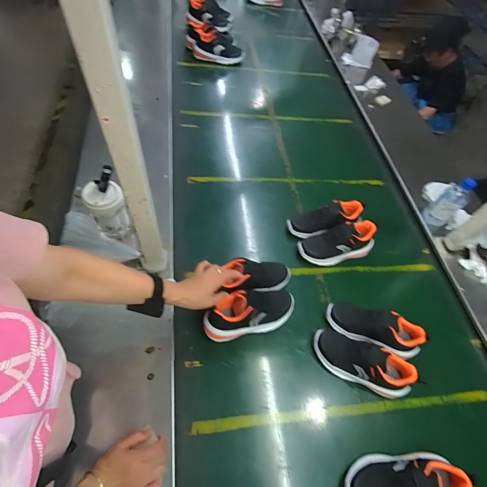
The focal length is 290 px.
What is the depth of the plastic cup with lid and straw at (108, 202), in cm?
72.6
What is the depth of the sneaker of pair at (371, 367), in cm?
65.8
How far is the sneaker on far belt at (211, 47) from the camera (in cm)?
134.3
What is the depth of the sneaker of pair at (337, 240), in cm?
83.4
